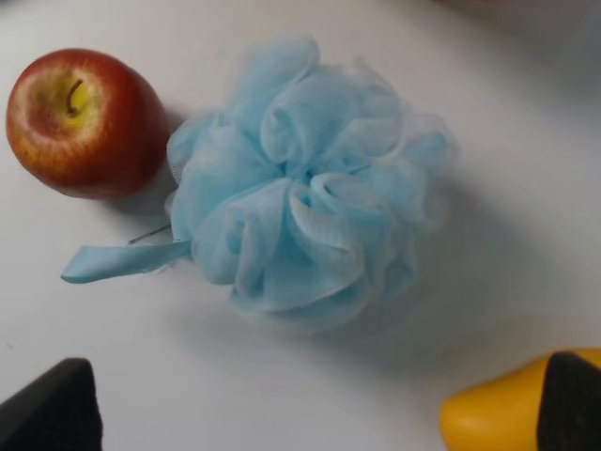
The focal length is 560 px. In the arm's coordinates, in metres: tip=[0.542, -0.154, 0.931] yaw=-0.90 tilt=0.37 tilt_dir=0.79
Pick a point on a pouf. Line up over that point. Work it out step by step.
Pouf: at (305, 187)
Where the gripper would land: (321, 291)
Offset right in the image ~ -0.007 m
Offset up in the image ~ 0.045 m
Image right, in the arm's axes = (cos(yaw), sin(yaw)) = (cos(-0.90), sin(-0.90)) = (0.622, -0.783)
Image up, in the arm's axes = (-sin(yaw), cos(yaw)) = (0.783, 0.622)
Move = offset right * image right + offset up * image up = -0.007 * (0.622, -0.783) + 0.045 * (0.783, 0.622) = (0.031, 0.033) m
New position = tip + move = (0.542, -0.154) + (0.031, 0.033) = (0.573, -0.121) m
Length of the move = sqrt(0.031**2 + 0.033**2) = 0.045 m
Lined up before the move (within 0.02 m)? 0.045 >= 0.02, so no
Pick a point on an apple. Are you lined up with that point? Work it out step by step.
Apple: at (84, 122)
Where the gripper would land: (321, 291)
Offset right in the image ~ -0.114 m
Offset up in the image ~ 0.078 m
Image right, in the arm's axes = (cos(yaw), sin(yaw)) = (cos(-0.90), sin(-0.90)) = (0.622, -0.783)
Image up, in the arm's axes = (-sin(yaw), cos(yaw)) = (0.783, 0.622)
Move = offset right * image right + offset up * image up = -0.114 * (0.622, -0.783) + 0.078 * (0.783, 0.622) = (-0.010, 0.138) m
New position = tip + move = (0.542, -0.154) + (-0.010, 0.138) = (0.532, -0.016) m
Length of the move = sqrt((-0.010)**2 + 0.138**2) = 0.138 m
Lined up (within 0.02 m)? 0.138 >= 0.02, so no
